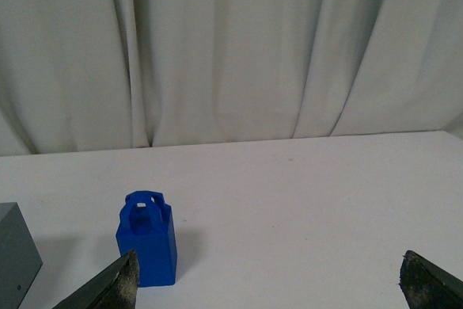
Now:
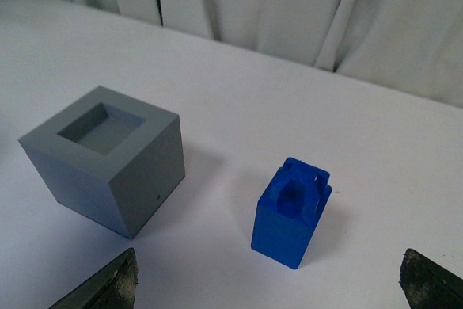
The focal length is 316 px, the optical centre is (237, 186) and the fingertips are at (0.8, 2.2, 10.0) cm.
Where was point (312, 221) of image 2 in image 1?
[163, 228]
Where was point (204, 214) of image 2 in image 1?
[74, 283]
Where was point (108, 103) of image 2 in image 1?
out of view
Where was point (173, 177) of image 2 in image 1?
[30, 265]
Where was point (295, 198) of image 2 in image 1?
[144, 222]
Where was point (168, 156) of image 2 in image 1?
[18, 244]
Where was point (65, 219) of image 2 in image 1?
out of view
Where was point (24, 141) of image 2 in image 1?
out of view
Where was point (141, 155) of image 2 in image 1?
out of view
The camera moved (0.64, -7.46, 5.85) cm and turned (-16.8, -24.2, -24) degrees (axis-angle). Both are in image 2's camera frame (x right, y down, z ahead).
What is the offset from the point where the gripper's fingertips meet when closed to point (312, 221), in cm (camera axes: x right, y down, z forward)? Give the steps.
Same point in image 1: (163, 228)
Lens distortion: small
Corrected for the turn = (163, 228) rotated by (16.8, 24.2, 24) degrees = (305, 130)
Shift in y = 130 − 221 = -91 px
Pixels from centre = 130 − 186 = -56 px
Depth = (focal length × move down − pixels from centre × move ahead) ÷ shift = (316 × (-7.46) − (-56) × 5.85) ÷ (-91) = (-2357.36 − (-327.6)) ÷ (-91) = -2029.76 ÷ (-91) = 22.3 cm
Right of the camera = (x − centre x) × depth ÷ focal length = (312 − 237) × 22.3 ÷ 316 = 5.3 cm
Down from the camera = (y − centre y) × depth ÷ focal length = (221 − 186) × 22.3 ÷ 316 = 2.5 cm
From the fingertips = (right, down, depth) − fingertips = (5.3, 2.5, 22.3) − (0.8, 2.2, 10.0) = (4.5, 0.3, 12.3) cm
Is that point where the fingertips would close? no
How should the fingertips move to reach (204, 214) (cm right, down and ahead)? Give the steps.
Same point in image 1: (74, 283)
Lens distortion: small
Corrected for the turn = (74, 283) rotated by (16.8, 24.2, 24) degrees = (216, 145)
Shift in y = 145 − 214 = -69 px
Pixels from centre = 145 − 186 = -41 px
Depth = (focal length × move down − pixels from centre × move ahead) ÷ shift = (316 × (-7.46) − (-41) × 5.85) ÷ (-69) = (-2357.36 − (-239.85)) ÷ (-69) = -2117.51 ÷ (-69) = 30.7 cm
Right of the camera = (x − centre x) × depth ÷ focal length = (204 − 237) × 30.7 ÷ 316 = -3.2 cm
Down from the camera = (y − centre y) × depth ÷ focal length = (214 − 186) × 30.7 ÷ 316 = 2.7 cm
From the fingertips = (right, down, depth) − fingertips = (-3.2, 2.7, 30.7) − (0.8, 2.2, 10.0) = (-4.0, 0.5, 20.7) cm
Is that point where the fingertips would close? no
